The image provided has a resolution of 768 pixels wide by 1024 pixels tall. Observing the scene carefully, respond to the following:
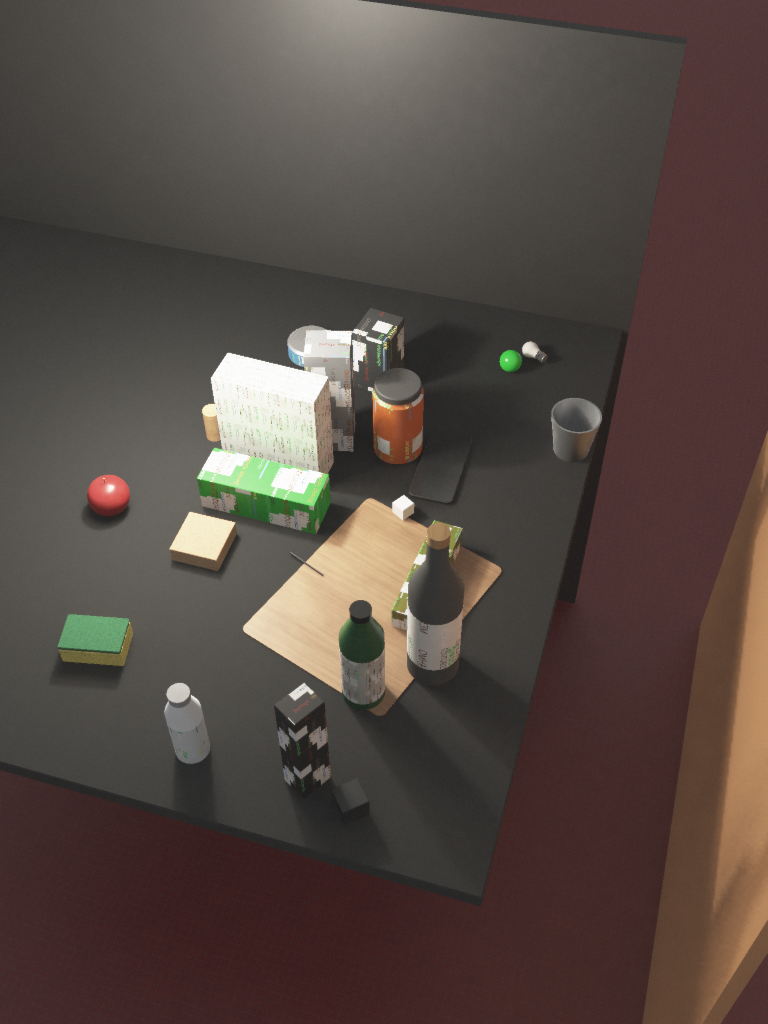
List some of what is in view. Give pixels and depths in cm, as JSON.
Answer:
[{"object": "box", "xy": [303, 740], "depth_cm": 146.2}]

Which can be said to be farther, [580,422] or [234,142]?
[234,142]

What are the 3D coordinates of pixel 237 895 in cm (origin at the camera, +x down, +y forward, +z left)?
(78.2, 237.2, 29.9)

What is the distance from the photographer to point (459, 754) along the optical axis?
1.61 meters

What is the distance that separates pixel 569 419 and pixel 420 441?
258 millimetres

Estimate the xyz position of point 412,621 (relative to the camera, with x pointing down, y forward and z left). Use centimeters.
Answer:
(14.9, 158.8, -3.9)

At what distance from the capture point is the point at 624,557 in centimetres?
294.0

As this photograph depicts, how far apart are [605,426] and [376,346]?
61.7 centimetres

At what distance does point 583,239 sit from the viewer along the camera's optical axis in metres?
2.07

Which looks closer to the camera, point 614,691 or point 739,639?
point 739,639

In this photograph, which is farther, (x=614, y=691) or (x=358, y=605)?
(x=614, y=691)

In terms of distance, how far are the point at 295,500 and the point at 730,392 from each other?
6.272 ft

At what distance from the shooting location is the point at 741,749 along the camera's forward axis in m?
1.73

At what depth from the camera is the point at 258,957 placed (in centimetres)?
228.9

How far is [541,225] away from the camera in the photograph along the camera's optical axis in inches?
81.70

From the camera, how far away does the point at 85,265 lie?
233.0 cm

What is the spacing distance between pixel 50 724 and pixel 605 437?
50.68 inches

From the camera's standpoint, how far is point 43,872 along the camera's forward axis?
7.894 feet
